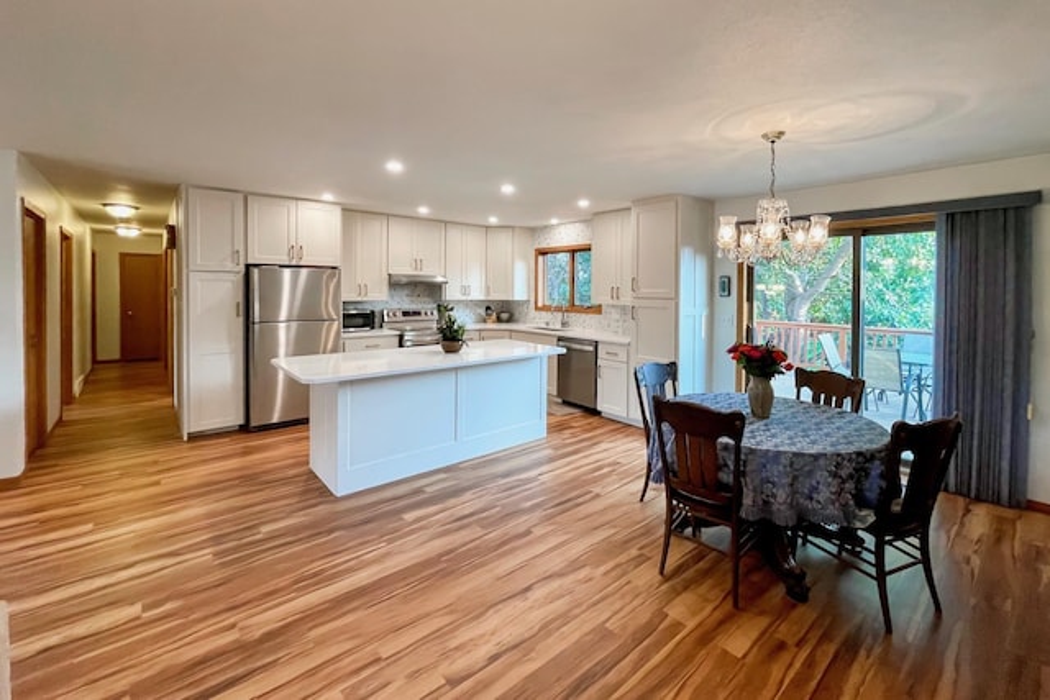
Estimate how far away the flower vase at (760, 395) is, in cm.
277.9
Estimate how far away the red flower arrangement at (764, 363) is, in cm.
274.4
